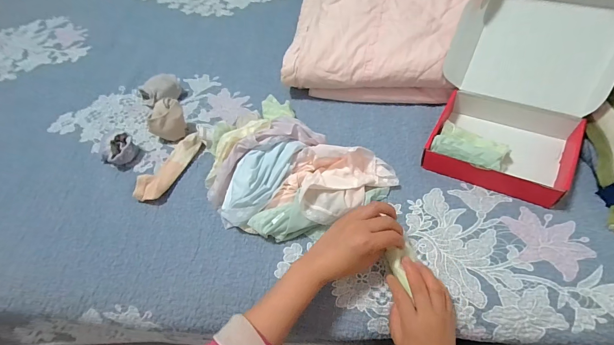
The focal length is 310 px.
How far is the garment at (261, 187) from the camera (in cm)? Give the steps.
Edge pixels: (282, 141), (227, 227)
Physical size ≈ 15.9 cm
Size in pixels = √((282 - 227)² + (227 - 141)²) = 102 px
Depth = focal length × physical size / size in pixels = 310 × 15.9 / 102 = 48.3 cm
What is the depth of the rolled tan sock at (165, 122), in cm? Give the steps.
Edge pixels: (167, 97), (167, 141)
Physical size ≈ 7.9 cm
Size in pixels = 141 - 97 = 44 px
Depth = focal length × physical size / size in pixels = 310 × 7.9 / 44 = 55.7 cm
